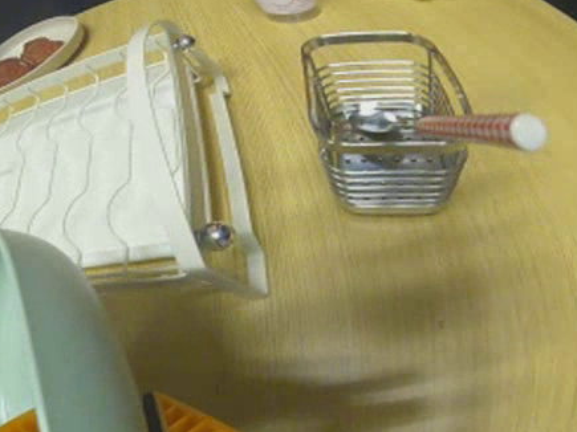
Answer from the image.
Question: What's the depth of the spot at [63, 45] in this frame, in inches?
Answer: 18.3 inches.

Question: Distance of the wooden table at [430, 342] from the lens, in inches?
Answer: 10.1 inches.

Question: camera to the dish rack at [45, 183] distance pls
[inches]
Answer: 14.5 inches.

Question: quick check: the spot at [423, 331] or the spot at [287, 57] closer to cam?
Answer: The spot at [423, 331].

Question: what is distance between the spot at [423, 331] and the dish rack at [45, 183]
[inches]
Answer: 14.1 inches.

Question: Please report the distance between the lens and the spot at [204, 115]. [inches]
Answer: 14.2 inches.

